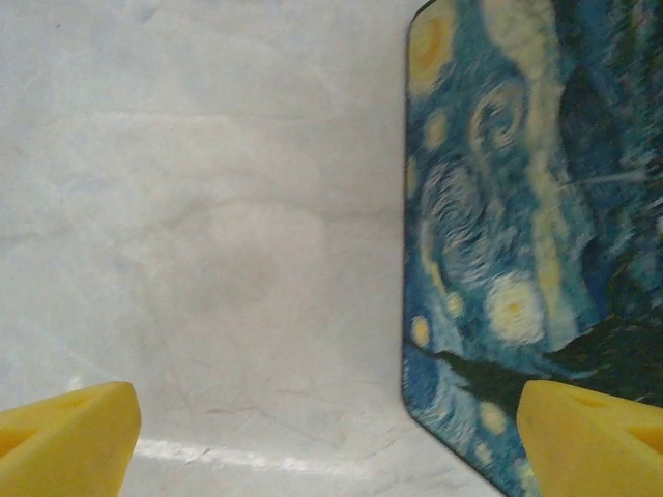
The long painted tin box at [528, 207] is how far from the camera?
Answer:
That's 16.3 cm.
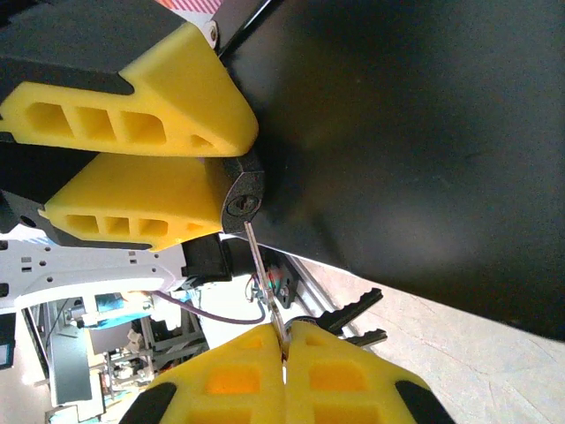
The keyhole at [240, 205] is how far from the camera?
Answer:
That's 11.1 cm.
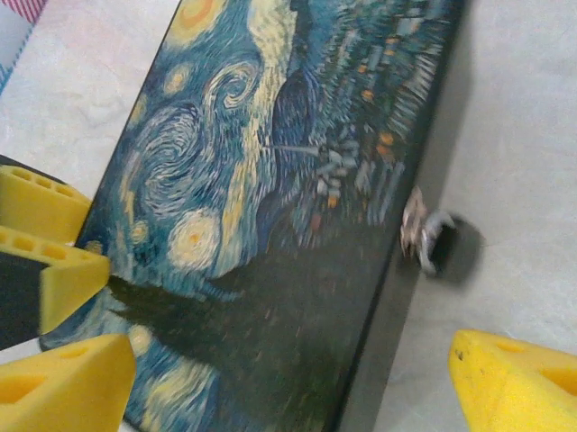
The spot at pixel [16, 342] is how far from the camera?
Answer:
That's 15.0 cm.
